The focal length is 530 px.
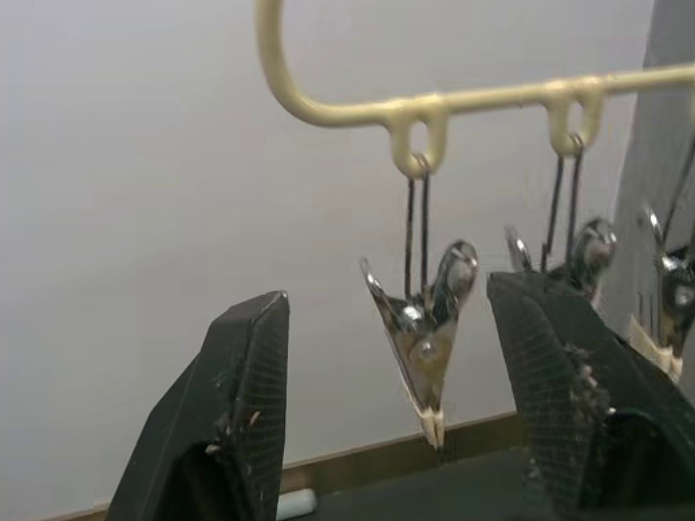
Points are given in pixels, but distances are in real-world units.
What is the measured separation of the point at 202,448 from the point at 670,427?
0.057 meters

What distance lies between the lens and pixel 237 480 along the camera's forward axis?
67mm

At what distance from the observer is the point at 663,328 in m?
0.246

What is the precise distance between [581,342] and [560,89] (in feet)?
0.442

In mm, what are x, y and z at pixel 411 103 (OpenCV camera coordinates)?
(21, -52, 175)

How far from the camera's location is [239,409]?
0.069 meters

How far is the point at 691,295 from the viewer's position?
9.27 inches

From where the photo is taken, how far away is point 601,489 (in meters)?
0.067

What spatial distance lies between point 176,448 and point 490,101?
16.7cm

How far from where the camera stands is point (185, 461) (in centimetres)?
6.4

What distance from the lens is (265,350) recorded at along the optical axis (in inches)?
3.34

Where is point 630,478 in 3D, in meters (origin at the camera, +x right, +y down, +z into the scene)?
(0.036, 0.028, 0.066)

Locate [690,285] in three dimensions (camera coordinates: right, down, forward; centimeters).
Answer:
(15.5, 1.1, 23.5)

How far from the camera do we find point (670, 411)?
0.064 metres

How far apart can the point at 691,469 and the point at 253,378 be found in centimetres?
5.7

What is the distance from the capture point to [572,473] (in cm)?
7.0
